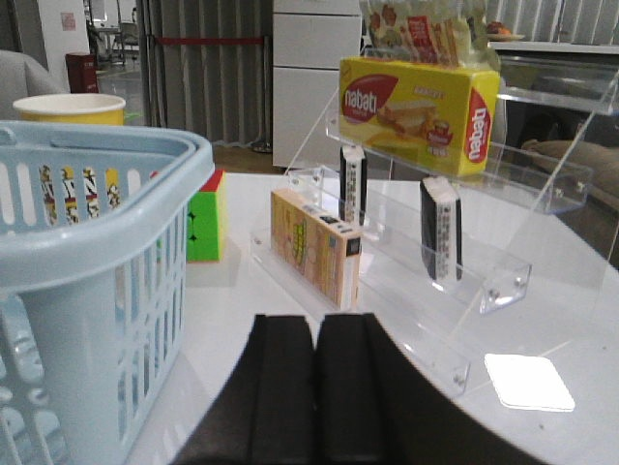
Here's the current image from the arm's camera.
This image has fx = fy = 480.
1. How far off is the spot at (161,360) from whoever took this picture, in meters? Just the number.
0.359
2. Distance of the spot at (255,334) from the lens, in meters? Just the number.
0.103
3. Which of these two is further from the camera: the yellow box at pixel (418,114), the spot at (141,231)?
yellow box at pixel (418,114)
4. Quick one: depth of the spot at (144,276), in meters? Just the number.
0.287
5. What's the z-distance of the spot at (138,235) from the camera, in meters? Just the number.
0.230
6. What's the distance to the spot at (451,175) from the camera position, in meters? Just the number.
0.448
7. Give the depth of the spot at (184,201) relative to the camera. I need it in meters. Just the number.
0.295
